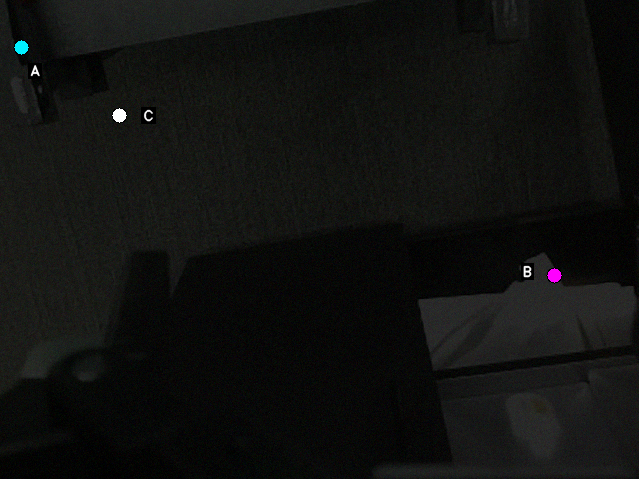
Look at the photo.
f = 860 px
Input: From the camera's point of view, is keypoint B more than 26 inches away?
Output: Yes.
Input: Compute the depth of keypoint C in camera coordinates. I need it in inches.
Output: 49.8 inches.
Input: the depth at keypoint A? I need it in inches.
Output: 18.5 inches.
